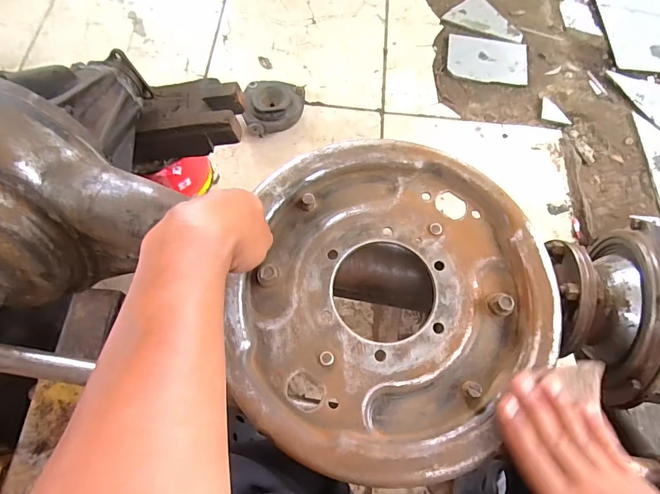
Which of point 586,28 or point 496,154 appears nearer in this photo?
point 496,154

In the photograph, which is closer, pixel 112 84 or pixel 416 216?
pixel 416 216

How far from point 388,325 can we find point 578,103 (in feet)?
2.29

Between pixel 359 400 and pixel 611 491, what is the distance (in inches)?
7.18

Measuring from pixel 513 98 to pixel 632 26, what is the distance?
420 millimetres

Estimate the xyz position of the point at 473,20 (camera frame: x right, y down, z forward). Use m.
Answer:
(0.358, -0.565, 1.002)

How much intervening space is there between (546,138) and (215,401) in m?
0.91

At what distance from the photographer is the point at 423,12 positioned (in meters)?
1.01

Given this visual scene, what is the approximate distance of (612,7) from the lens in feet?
3.40

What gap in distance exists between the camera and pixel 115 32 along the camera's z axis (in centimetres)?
92.6

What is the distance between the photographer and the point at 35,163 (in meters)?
0.36

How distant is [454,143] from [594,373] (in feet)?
2.02

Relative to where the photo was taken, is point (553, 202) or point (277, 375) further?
point (553, 202)

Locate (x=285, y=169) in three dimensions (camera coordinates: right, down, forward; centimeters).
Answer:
(-4.3, -7.5, 38.9)

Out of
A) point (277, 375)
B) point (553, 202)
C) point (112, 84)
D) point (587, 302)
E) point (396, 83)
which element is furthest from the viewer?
point (396, 83)

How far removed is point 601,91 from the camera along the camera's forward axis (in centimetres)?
93.9

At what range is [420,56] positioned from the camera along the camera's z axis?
3.119 feet

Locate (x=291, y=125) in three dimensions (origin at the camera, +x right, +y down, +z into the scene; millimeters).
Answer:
(-81, -253, 836)

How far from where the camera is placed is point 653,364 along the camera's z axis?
0.36 metres

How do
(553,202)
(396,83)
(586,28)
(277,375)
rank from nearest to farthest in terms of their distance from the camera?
1. (277,375)
2. (553,202)
3. (396,83)
4. (586,28)

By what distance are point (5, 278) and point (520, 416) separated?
48.0 cm

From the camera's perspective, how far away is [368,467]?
0.31 metres

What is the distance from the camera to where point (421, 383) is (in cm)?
34.1
